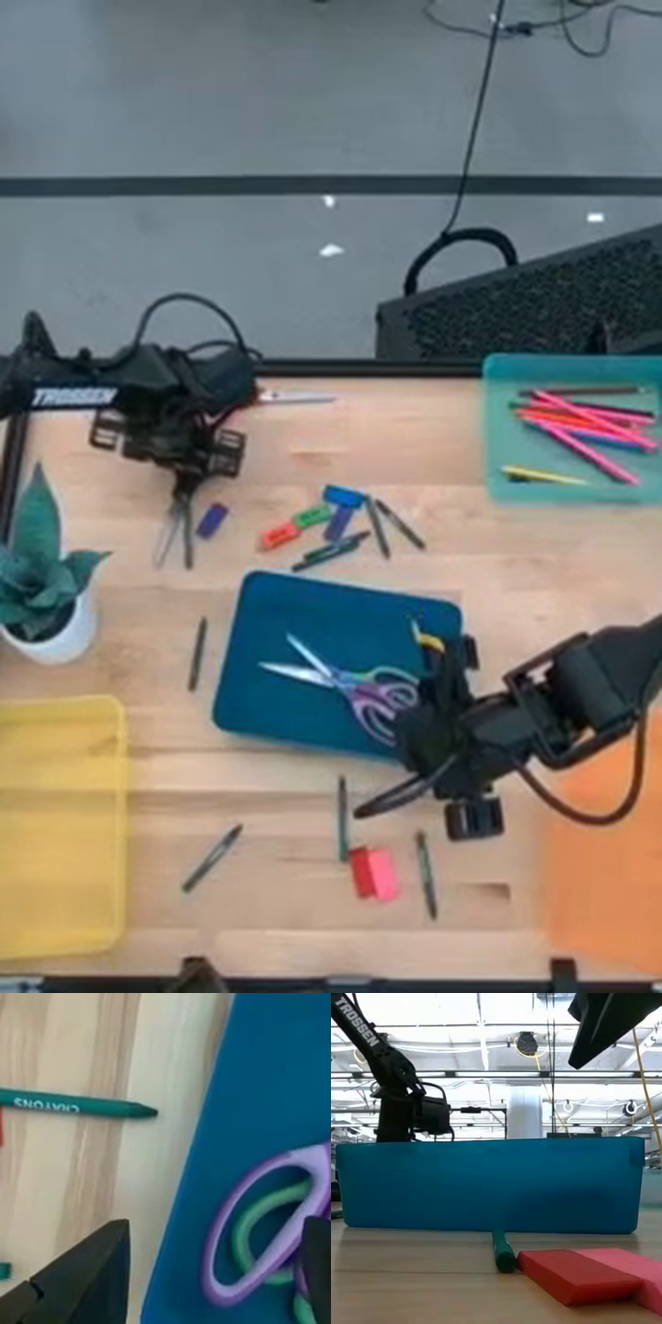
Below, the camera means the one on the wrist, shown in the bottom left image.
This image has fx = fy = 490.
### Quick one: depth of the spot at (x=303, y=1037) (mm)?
Looks like 260 millimeters.

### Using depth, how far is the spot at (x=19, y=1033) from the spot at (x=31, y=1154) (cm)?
About 6.4 centimeters, straight-line.

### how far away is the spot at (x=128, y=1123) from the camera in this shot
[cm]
It's about 24.6 centimeters away.

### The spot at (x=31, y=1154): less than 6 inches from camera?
No

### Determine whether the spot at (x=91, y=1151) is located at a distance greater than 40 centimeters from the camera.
No

